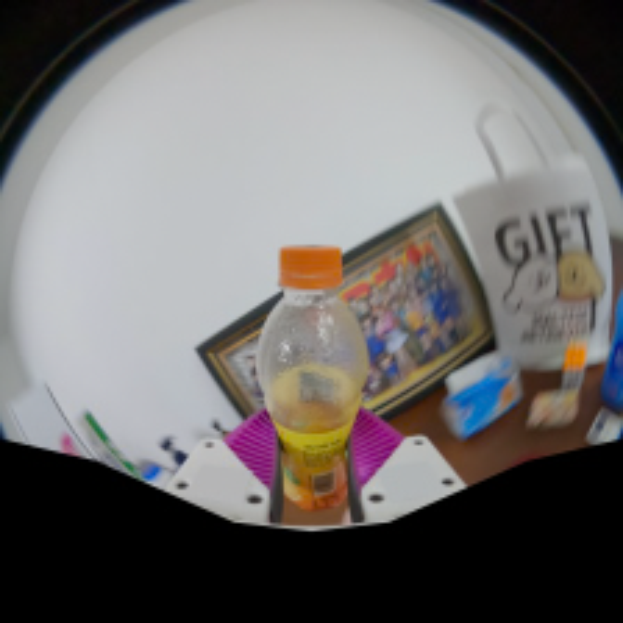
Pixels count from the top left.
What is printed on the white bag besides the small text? It has the word GIFT in big dark letters and cartoon animal faces.
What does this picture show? A gripper is around a partly filled drink bottle at a brown table, with a framed group photo, a white bag and other small items behind it against a white wall.
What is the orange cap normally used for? Closing the bottle
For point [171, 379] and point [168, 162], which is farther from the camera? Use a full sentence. Between point [171, 379] and point [168, 162], the one lying at greater depth is point [171, 379].
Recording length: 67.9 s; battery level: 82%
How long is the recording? The recording is 67.9 s long.
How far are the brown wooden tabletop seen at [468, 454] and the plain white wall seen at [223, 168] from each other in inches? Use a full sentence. distance from the brown wooden tabletop seen at [468, 454] to the plain white wall seen at [223, 168] is roughly 29.5 inches
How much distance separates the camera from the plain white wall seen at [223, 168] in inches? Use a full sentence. Measured from the camera, the plain white wall seen at [223, 168] is 18.2 inches away.
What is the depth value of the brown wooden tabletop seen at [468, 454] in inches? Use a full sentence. The brown wooden tabletop seen at [468, 454] lies at roughly 11.0 inches from the camera.
